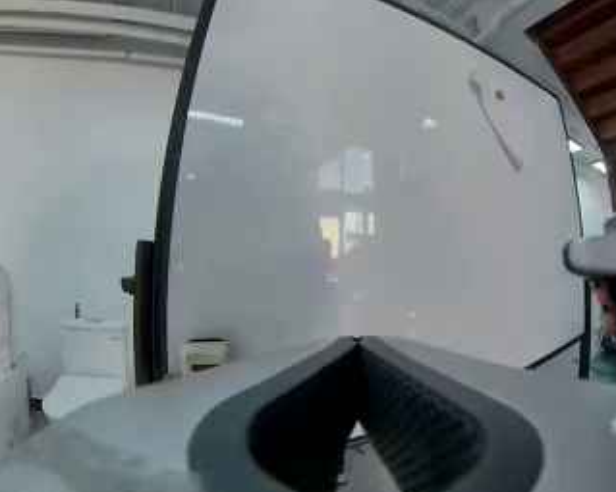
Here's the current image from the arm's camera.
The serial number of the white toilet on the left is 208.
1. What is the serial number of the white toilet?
The serial number of the white toilet is 208.
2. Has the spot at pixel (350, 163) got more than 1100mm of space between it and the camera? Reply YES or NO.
NO
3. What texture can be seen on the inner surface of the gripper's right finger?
It has a raised, grid-like texture of small bumps.
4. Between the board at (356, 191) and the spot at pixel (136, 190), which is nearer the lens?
the board at (356, 191)
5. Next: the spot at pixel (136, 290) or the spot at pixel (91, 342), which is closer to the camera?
the spot at pixel (136, 290)
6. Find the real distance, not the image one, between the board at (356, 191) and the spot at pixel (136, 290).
353mm
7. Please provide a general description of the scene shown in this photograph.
The view looks past a dark, two-fingered gripper towards a large, glossy white panel with a black frame, which reflects windows and lights. A white toilet stands against a pale wall on the left, and part of a brown, slatted structure is visible at the upper right.
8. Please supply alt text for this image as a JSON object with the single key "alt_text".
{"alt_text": "Wide-angle view from a gripper facing a large white panel with a black frame, with a white toilet to the left."}
